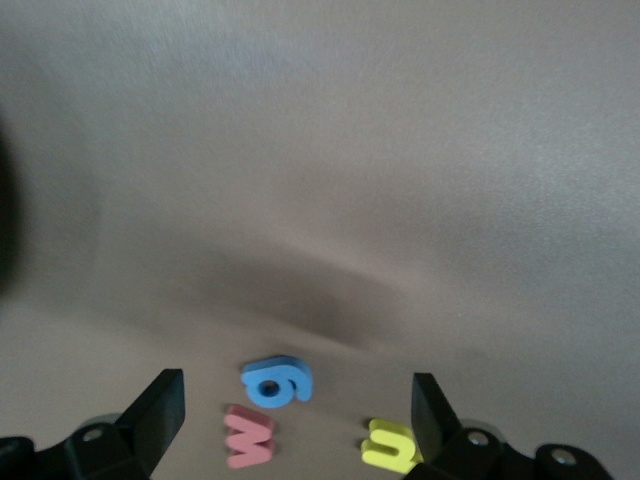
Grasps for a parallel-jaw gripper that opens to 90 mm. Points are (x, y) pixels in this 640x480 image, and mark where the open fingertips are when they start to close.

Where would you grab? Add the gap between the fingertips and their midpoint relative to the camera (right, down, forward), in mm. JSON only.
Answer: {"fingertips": [[264, 340], [295, 415]], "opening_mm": 46, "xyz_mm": [-22, 69, 197]}

